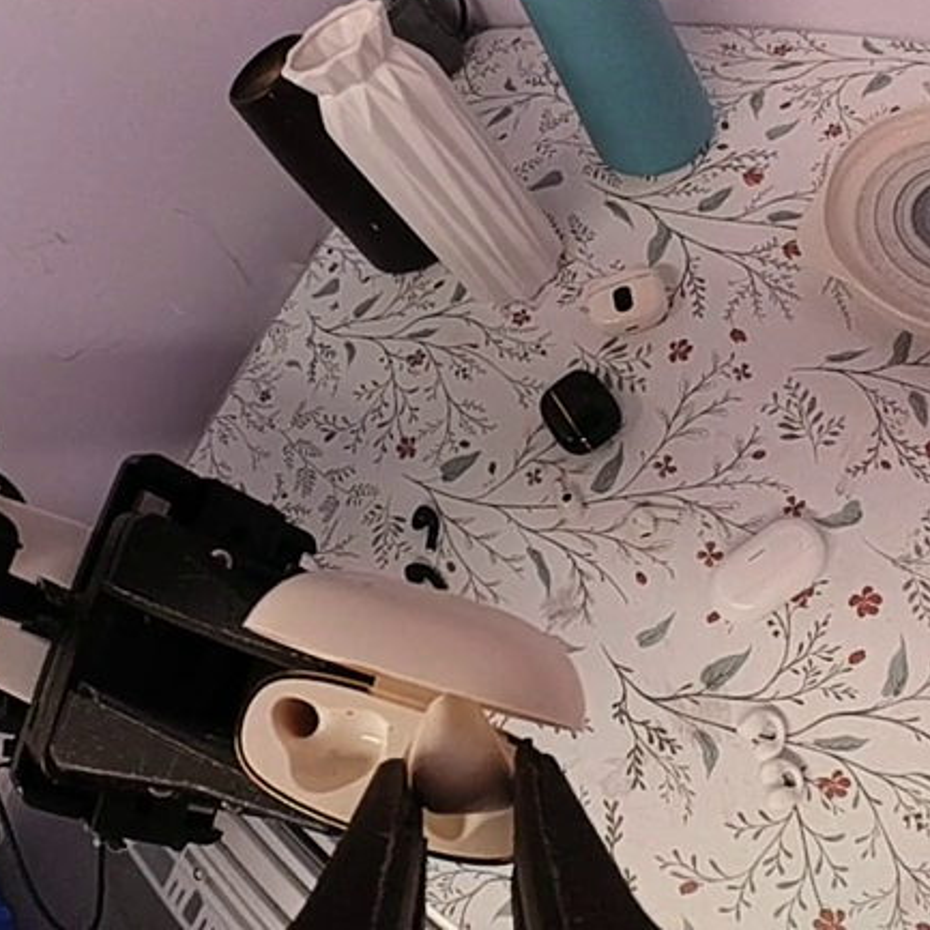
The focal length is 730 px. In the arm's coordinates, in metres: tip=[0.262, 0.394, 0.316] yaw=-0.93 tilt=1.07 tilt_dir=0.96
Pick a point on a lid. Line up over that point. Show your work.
Lid: pixel (394, 630)
Spot straight below the gripper: (761, 776)
Error right in the image ~ -0.004 m
Error up in the image ~ 0.022 m
Image right, in the arm's axes = (cos(yaw), sin(yaw)) = (cos(-0.93), sin(-0.93)) = (0.598, -0.802)
Image up, in the arm's axes = (-sin(yaw), cos(yaw)) = (0.802, 0.598)
Move = error right * image right + error up * image up = -0.004 * (0.598, -0.802) + 0.022 * (0.802, 0.598) = (0.015, 0.016) m
Goal = tip + move = (0.262, 0.394) + (0.015, 0.016) = (0.277, 0.410) m
Distance to move = sqrt(0.015**2 + 0.016**2) = 0.022 m
Lined up before moving (within 0.02 m)? 0.022 >= 0.02, so no
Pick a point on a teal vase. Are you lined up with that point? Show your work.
Teal vase: pixel (593, 7)
Spot straight below the gripper: (761, 776)
Error right in the image ~ 0.023 m (as if seen from straight overhead; perspective puts the point's pixel left of the landing spot)
Error up in the image ~ 0.414 m
Image right, in the arm's axes = (cos(yaw), sin(yaw)) = (cos(-0.93), sin(-0.93)) = (0.598, -0.802)
Image up, in the arm's axes = (-sin(yaw), cos(yaw)) = (0.802, 0.598)
Move = error right * image right + error up * image up = 0.023 * (0.598, -0.802) + 0.414 * (0.802, 0.598) = (0.346, 0.229) m
Goal = tip + move = (0.262, 0.394) + (0.346, 0.229) = (0.608, 0.623) m
Distance to move = sqrt(0.346**2 + 0.229**2) = 0.415 m
Lined up (within 0.02 m)? 0.415 >= 0.02, so no
